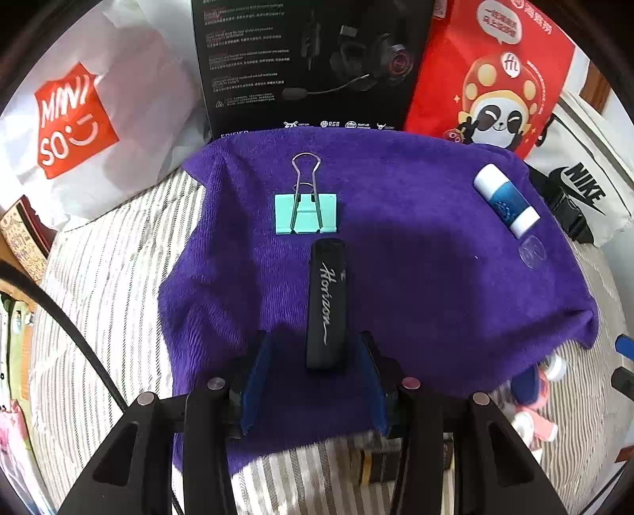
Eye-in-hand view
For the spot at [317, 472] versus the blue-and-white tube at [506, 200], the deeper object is the blue-and-white tube at [506, 200].
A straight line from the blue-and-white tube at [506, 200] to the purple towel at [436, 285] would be 12.9 cm long.
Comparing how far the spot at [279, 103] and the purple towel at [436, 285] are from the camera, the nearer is the purple towel at [436, 285].
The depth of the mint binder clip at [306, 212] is 15.8 cm.
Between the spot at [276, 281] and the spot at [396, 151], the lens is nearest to the spot at [276, 281].
